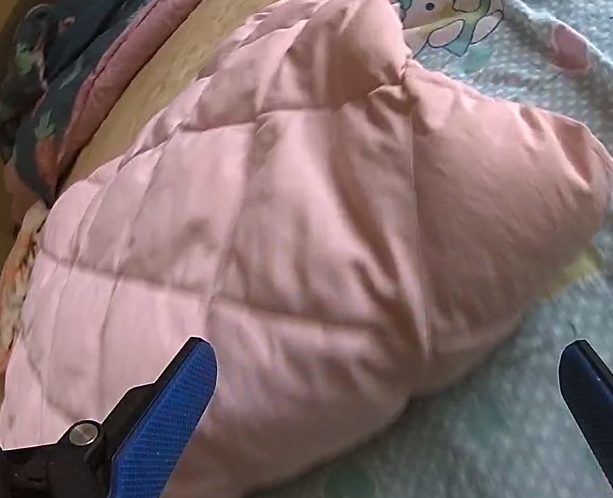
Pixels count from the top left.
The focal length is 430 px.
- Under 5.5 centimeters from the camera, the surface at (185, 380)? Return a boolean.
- false
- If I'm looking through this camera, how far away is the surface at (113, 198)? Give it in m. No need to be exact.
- 0.21 meters
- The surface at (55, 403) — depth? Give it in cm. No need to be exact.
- 18 centimeters
